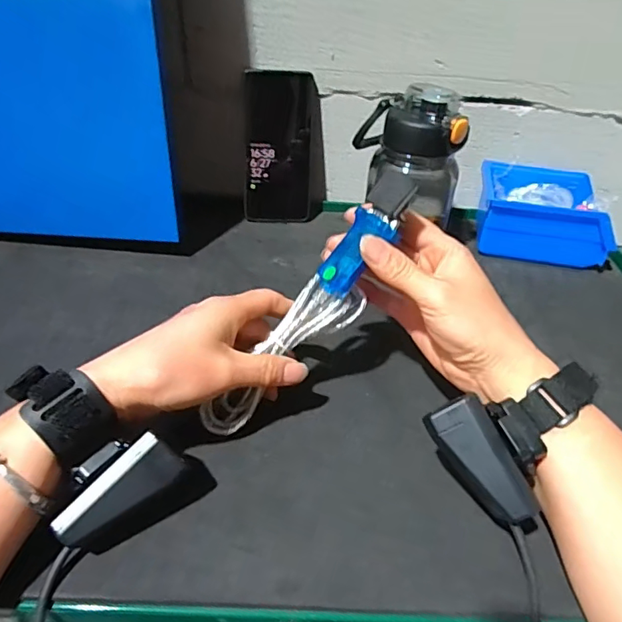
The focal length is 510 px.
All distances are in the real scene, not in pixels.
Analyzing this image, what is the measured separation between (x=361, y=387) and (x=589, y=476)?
0.17 metres

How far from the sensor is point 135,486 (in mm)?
274

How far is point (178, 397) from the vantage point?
0.953ft

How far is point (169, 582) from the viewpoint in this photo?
271 mm

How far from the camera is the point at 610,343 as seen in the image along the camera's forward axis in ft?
1.50

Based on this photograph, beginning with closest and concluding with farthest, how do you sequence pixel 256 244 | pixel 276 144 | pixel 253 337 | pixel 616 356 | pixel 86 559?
pixel 86 559 < pixel 253 337 < pixel 616 356 < pixel 256 244 < pixel 276 144

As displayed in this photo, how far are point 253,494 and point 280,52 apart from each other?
44.2 centimetres

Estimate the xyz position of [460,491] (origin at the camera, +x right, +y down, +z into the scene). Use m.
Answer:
(0.096, 0.116, 0.327)

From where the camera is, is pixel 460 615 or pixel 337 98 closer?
pixel 460 615

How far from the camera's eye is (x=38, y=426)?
254 mm

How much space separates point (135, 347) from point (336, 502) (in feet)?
0.51

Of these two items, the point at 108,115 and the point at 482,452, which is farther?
the point at 108,115

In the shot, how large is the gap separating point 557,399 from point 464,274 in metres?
0.09

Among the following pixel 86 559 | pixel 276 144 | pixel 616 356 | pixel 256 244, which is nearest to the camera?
pixel 86 559

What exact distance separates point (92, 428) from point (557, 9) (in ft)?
1.86

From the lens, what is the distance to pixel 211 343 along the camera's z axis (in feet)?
1.00

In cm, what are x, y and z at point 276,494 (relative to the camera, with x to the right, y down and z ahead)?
(-2.2, 11.5, 31.8)

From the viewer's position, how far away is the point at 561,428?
0.28m

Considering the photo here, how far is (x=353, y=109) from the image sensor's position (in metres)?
0.57

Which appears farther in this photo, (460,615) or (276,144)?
(276,144)

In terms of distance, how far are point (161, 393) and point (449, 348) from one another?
17.4 cm

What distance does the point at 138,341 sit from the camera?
296mm

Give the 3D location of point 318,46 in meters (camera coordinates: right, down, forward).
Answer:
(0.008, -0.275, 0.529)
